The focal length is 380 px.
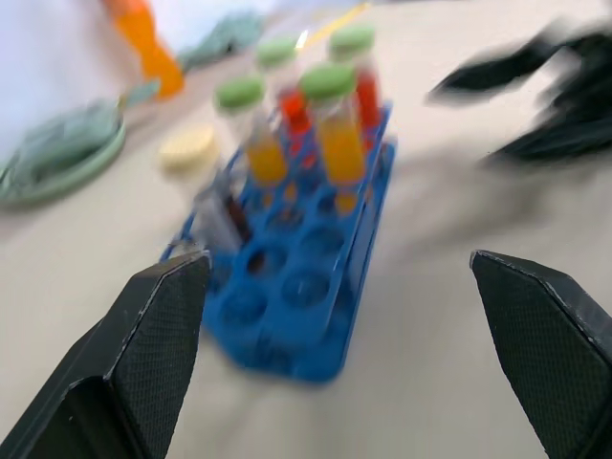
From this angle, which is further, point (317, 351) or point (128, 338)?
point (317, 351)

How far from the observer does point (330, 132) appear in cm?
24.9

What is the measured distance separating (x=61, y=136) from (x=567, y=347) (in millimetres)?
593

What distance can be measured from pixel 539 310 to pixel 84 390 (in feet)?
0.264

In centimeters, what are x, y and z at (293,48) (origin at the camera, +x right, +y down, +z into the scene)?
(-1.4, -14.4, 29.8)

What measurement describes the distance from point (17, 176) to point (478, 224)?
1.914ft

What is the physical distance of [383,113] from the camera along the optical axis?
32.0 centimetres

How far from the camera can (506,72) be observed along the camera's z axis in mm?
258

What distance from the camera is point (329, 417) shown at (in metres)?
0.198

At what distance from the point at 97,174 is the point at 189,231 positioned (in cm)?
31.9

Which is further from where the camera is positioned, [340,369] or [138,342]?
[340,369]

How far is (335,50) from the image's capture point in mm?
280

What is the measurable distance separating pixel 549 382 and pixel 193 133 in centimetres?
20.6

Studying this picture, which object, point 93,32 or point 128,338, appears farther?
point 93,32

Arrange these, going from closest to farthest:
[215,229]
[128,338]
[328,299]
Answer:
[128,338], [328,299], [215,229]

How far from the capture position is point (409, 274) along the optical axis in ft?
0.825

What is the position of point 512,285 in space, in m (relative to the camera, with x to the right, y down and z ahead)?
(0.045, 0.012, 0.084)

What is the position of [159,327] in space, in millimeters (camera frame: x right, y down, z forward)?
(-28, 18, 70)

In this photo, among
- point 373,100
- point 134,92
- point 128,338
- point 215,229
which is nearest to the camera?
point 128,338

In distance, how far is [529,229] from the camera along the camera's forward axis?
0.823 ft

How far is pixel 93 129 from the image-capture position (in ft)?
1.638

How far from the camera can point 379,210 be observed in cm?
29.9

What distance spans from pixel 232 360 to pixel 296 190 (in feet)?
0.410
